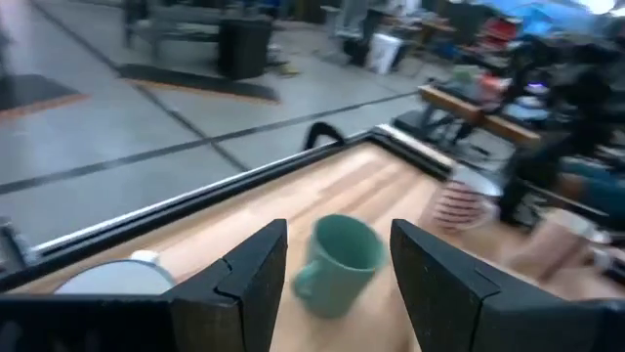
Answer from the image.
Q1. Which way and how far, horizontally and vertically, to line the fingers up with the teal-green mug @ (346, 247)?
A1. right by 2.9 centimetres / down by 16.6 centimetres

Q2. Up or down, going by the wrist camera, to point the end effector at the mug handle @ (303, 283)?
A2. down

Q3. If I'm looking through this camera, how far away is the mug handle @ (303, 283)?
A3. 32.2 centimetres

Q4. The mug handle @ (303, 283) right of the gripper?
A4. nope

Q5. Approach-axis distance from fingertips to the teal-green mug @ (346, 247), please.
A5. 25.5 centimetres

